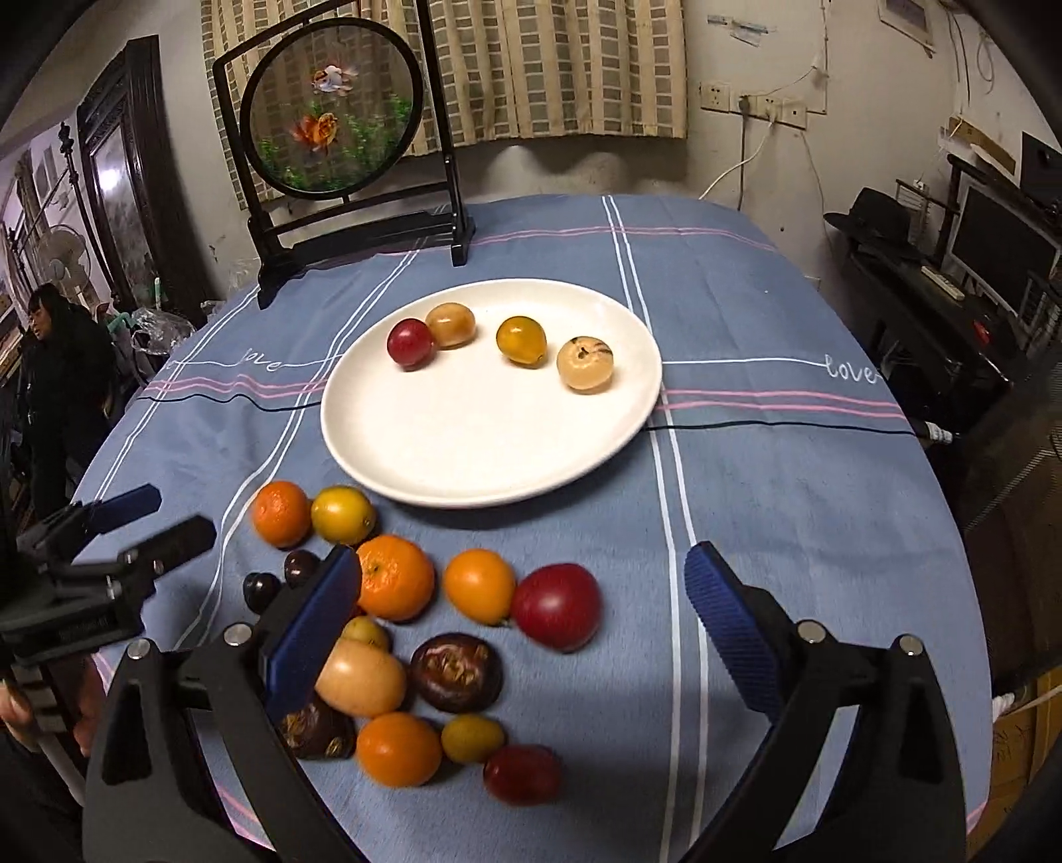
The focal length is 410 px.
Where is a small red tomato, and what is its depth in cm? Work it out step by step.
Pixel: (411, 342)
Edges: (390, 355), (429, 329)
Size in the image = sqrt((429 - 390)^2 + (355 - 329)^2) = 47 px
Physical size ≈ 3.9 cm
Depth = focal length * physical size / size in the image = 410 * 3.9 / 47 = 34.0 cm
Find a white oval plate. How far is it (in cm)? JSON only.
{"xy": [470, 429], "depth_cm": 28.8}
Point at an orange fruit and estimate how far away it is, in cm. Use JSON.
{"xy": [396, 570], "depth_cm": 18.6}
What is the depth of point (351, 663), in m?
0.15
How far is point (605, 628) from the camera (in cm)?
18.5
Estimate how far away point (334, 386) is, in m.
0.30
